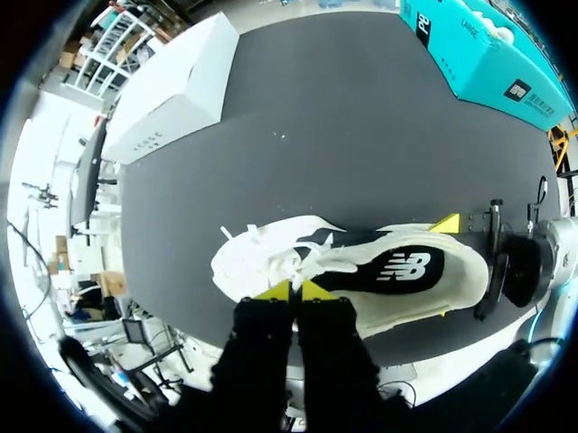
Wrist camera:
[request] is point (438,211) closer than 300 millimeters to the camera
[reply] Yep.
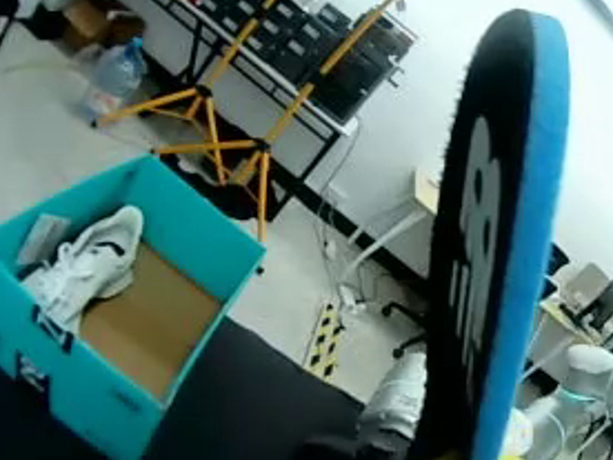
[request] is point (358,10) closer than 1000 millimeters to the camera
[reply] Nope.
